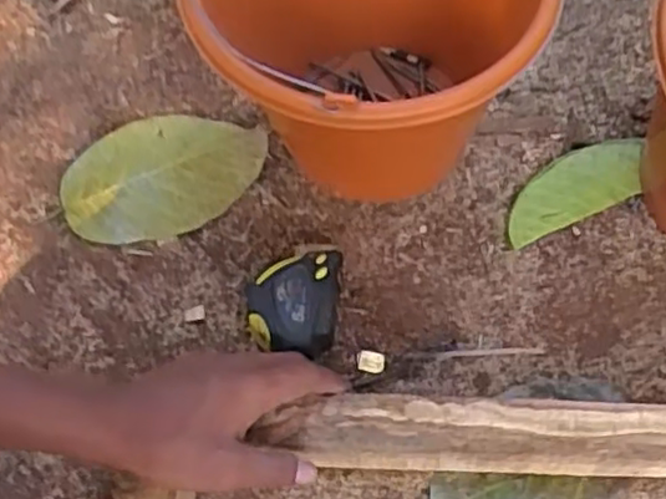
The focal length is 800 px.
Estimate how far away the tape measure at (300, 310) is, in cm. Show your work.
Endpoints: (314, 246), (314, 361)
Actual size ~ 8.5 cm
Size in the image = 361 - 246 = 115 px
Depth = focal length * actual size / size in the image = 800 * 8.5 / 115 = 59.1 cm
